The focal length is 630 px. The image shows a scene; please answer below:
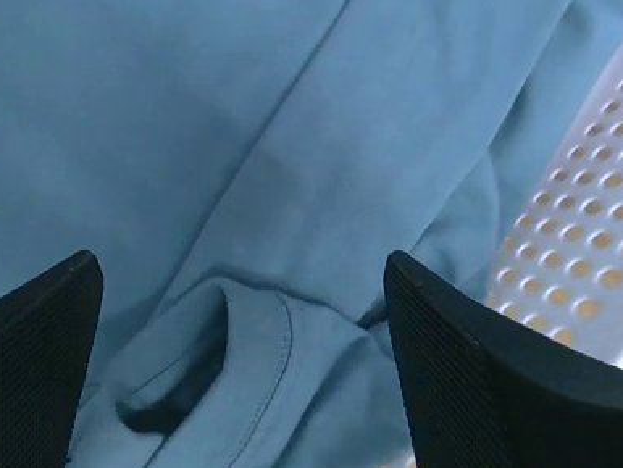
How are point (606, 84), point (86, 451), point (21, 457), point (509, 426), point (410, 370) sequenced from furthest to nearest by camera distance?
point (606, 84) > point (86, 451) > point (410, 370) > point (21, 457) > point (509, 426)

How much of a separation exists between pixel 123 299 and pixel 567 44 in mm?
165

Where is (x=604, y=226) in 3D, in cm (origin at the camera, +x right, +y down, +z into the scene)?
(9.0, -0.3, 20.1)

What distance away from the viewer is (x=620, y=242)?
0.194 metres

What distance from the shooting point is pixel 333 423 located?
202 millimetres

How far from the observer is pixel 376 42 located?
0.197 metres

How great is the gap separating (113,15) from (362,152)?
0.087 m

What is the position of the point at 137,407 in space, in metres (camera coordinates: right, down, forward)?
(-0.054, 0.053, 0.195)

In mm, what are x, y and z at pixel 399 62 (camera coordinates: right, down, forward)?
(27, -54, 198)

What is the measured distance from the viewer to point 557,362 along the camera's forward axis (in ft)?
0.288

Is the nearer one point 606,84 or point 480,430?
point 480,430

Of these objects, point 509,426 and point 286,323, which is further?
point 286,323

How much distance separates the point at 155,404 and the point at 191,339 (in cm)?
2.3

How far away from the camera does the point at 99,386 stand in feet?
0.644

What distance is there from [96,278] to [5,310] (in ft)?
0.130

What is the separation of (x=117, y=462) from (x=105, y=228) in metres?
0.070

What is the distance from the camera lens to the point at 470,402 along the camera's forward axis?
9.0 centimetres

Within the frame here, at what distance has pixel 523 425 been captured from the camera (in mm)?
72

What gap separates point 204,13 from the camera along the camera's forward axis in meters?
0.189

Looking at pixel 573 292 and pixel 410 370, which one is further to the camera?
pixel 573 292

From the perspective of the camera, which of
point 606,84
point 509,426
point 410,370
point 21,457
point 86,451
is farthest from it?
point 606,84

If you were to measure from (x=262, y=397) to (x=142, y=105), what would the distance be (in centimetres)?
9.6

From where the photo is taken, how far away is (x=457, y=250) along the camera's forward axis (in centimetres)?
21.0
